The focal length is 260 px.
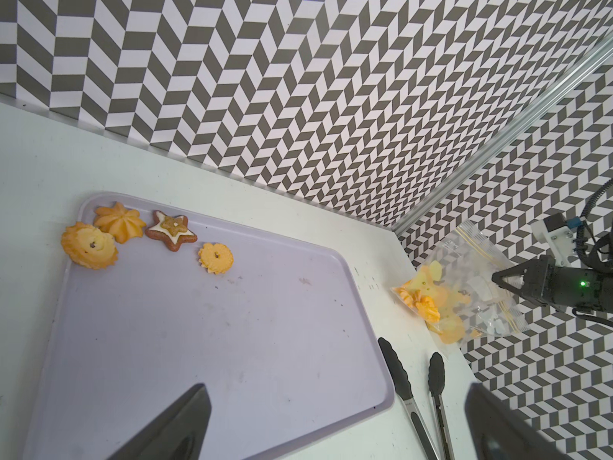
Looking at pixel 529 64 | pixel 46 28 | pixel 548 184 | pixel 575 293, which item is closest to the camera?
pixel 46 28

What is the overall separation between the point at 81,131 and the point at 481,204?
870mm

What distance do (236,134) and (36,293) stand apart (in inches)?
12.77

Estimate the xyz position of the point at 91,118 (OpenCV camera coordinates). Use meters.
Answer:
(-0.285, -0.138, 0.367)

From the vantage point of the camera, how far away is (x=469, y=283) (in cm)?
50.1

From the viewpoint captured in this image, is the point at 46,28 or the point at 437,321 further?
the point at 437,321

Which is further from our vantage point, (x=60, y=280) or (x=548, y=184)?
(x=548, y=184)

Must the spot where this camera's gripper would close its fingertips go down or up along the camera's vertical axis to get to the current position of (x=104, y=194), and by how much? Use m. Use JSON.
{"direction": "up", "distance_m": 0.091}

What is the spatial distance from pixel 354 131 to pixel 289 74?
6.90 inches

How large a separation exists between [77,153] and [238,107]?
0.214m

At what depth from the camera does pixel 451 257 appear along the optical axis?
1.708ft

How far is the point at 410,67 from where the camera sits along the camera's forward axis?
1.484 feet

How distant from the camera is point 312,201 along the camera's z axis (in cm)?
64.1

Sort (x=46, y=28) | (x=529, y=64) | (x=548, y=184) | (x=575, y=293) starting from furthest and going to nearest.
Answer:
1. (x=548, y=184)
2. (x=529, y=64)
3. (x=575, y=293)
4. (x=46, y=28)

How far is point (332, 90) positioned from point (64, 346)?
0.449 m

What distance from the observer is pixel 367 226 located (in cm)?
79.1

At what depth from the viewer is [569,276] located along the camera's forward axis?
0.342 m

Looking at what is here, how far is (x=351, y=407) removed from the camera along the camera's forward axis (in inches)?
13.28

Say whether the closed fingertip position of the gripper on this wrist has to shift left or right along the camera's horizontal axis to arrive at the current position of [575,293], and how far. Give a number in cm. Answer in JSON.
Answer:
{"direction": "right", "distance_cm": 37.3}

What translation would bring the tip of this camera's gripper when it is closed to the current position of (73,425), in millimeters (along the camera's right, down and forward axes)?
(-169, 73, 91)

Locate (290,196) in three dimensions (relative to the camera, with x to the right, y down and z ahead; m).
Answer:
(-0.032, -0.069, 0.597)

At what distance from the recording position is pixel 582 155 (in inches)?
22.31

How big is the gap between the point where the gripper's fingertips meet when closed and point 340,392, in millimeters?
295

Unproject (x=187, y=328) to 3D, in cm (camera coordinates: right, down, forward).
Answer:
(-12.3, 9.7, 27.1)

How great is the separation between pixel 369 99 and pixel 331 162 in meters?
0.140

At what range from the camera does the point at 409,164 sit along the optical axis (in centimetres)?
65.8

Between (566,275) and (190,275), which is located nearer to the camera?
(190,275)
